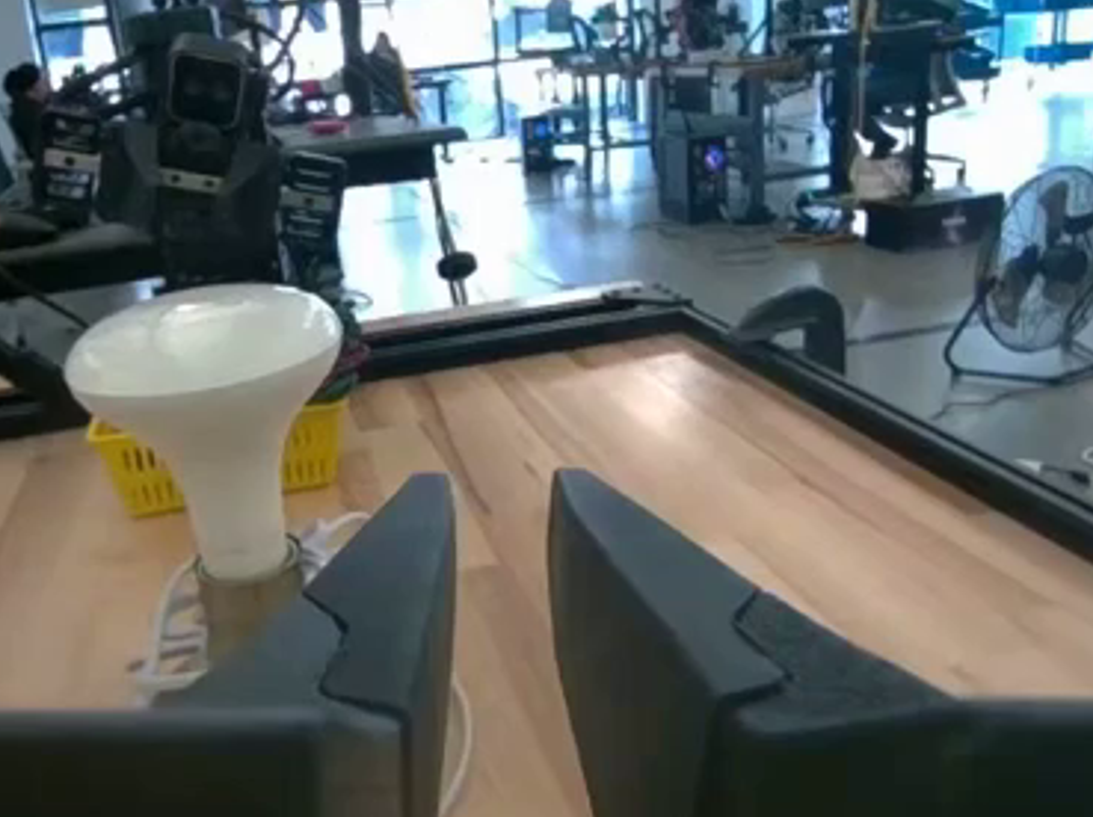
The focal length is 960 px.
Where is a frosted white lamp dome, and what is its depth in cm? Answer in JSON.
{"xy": [199, 368], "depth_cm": 30.9}
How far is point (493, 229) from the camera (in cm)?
498.7
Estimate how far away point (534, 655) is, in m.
0.42
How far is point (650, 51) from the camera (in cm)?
531.7
